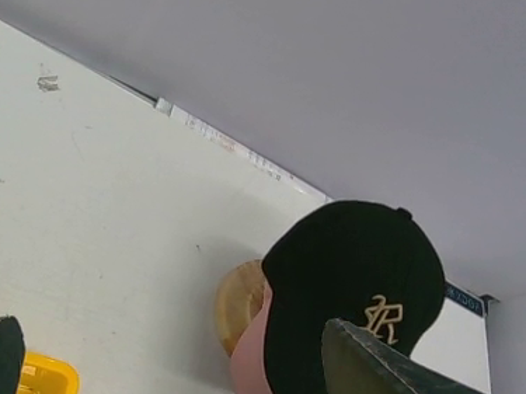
In a left-right flipped copy of this image, is the gripper to the left or right of the black hat?

Right

Should the gripper head right in the camera's view if it wants to get sideways closer to the black hat?

Yes

